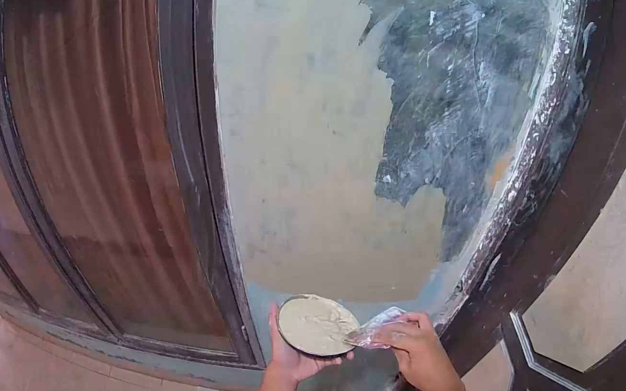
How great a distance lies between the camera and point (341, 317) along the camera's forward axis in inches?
20.48

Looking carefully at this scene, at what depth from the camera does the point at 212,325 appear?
129.2 centimetres

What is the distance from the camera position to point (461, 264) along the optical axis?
668 millimetres

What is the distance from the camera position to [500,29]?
14.17 inches

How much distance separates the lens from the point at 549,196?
0.47 m

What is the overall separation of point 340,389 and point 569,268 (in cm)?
114.5

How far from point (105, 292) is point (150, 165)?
0.78 m

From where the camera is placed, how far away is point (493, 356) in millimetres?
584

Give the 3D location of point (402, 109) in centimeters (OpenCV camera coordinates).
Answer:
(14.7, -14.9, 47.0)

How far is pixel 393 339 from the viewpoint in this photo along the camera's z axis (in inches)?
14.69

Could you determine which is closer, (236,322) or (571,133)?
(571,133)

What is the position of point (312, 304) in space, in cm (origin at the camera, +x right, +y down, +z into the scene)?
(-0.2, 20.5, 53.0)

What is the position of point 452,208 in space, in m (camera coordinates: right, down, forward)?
(0.293, 0.021, 0.575)

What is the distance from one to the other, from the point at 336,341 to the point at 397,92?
42.5 cm

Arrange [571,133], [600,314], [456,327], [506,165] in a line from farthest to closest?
1. [456,327]
2. [506,165]
3. [571,133]
4. [600,314]

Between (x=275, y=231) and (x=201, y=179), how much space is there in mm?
195

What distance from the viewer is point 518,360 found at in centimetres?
48.6

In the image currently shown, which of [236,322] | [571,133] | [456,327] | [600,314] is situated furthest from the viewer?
[236,322]

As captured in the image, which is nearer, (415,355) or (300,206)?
(415,355)

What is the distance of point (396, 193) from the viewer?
56.6 centimetres

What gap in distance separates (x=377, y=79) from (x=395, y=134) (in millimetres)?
106

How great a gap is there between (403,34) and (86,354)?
204.1 centimetres
